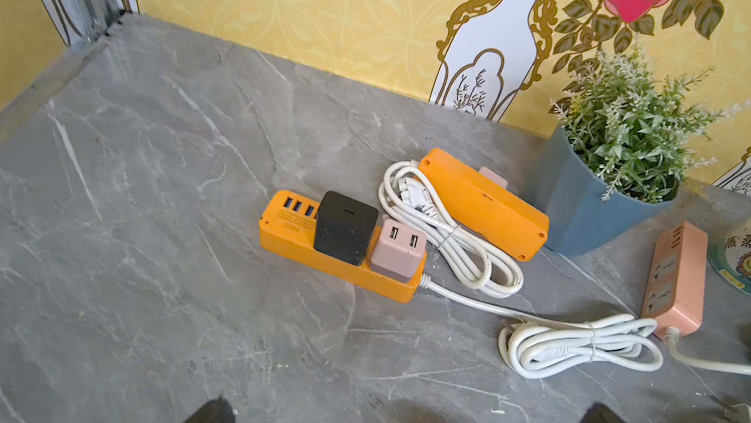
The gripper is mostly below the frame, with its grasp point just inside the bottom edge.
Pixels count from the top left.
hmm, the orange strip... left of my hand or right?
left
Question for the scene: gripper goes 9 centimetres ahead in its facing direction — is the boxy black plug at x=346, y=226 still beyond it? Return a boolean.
true
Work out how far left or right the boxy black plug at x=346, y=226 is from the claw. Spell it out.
four centimetres left
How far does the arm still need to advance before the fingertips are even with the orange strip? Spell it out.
twenty-two centimetres
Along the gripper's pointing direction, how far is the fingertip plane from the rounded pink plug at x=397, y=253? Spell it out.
nineteen centimetres
